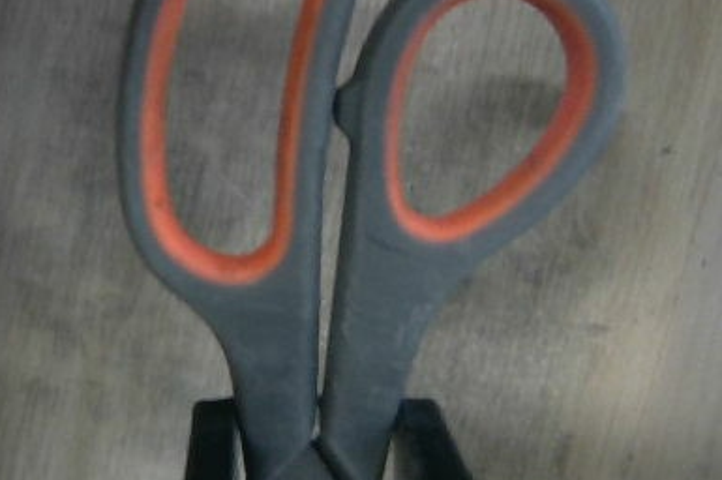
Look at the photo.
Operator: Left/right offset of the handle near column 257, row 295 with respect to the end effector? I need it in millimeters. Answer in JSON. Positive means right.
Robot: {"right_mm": -11}
